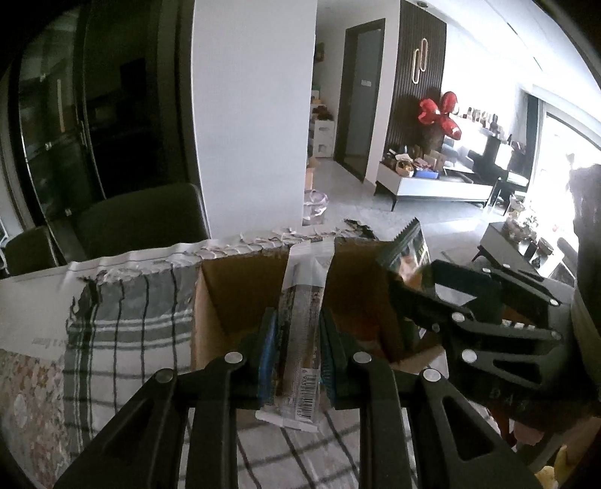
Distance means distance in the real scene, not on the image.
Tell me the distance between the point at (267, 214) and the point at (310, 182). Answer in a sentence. In the real scene, the point at (267, 214) and the point at (310, 182) are separated by 60.2 cm, point to point.
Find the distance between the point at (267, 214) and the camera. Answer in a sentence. The camera is separated from the point at (267, 214) by 138.4 cm.
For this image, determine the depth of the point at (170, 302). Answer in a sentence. The depth of the point at (170, 302) is 35.9 cm.
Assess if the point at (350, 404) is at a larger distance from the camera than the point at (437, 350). no
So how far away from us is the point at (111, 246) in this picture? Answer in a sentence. Relative to the camera, the point at (111, 246) sits at a depth of 45.6 cm.
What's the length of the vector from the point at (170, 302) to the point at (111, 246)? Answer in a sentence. The distance of the point at (170, 302) from the point at (111, 246) is about 29.5 cm.
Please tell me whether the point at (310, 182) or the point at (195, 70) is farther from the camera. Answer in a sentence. Of the point at (310, 182) and the point at (195, 70), the camera is farther from the point at (310, 182).
